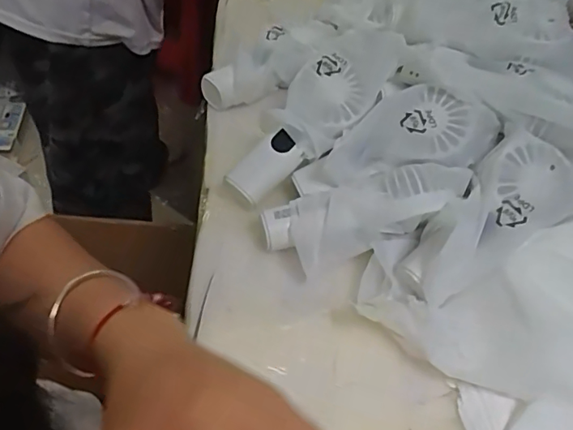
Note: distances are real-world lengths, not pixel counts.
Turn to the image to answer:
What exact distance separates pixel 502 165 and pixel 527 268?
0.073m

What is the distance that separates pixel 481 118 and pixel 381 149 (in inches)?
3.00

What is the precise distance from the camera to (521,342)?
0.317 metres

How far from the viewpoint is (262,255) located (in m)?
0.377

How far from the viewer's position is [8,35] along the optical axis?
693 mm

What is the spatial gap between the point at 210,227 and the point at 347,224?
4.20 inches

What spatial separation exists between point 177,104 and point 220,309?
1.298 m

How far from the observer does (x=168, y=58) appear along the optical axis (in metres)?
1.372

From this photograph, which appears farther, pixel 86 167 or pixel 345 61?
pixel 86 167

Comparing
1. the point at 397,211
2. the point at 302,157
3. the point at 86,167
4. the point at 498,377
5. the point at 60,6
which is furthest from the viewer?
the point at 86,167

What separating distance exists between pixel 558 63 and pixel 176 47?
1.089m

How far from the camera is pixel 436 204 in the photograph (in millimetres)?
353

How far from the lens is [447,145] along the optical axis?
370mm

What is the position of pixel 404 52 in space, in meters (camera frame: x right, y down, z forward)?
(0.092, -0.127, 0.404)

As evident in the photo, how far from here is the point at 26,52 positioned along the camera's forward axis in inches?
27.81

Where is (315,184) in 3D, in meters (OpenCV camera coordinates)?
(0.022, -0.023, 0.386)

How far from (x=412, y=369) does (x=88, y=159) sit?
2.215 ft

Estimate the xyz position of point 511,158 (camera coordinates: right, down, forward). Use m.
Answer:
(0.155, -0.039, 0.359)

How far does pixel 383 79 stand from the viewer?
41.0cm

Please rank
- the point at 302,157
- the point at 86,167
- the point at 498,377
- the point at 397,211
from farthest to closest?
1. the point at 86,167
2. the point at 302,157
3. the point at 397,211
4. the point at 498,377

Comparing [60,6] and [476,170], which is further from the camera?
[60,6]

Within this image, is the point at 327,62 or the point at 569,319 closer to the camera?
the point at 569,319

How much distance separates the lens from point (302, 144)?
1.279 feet
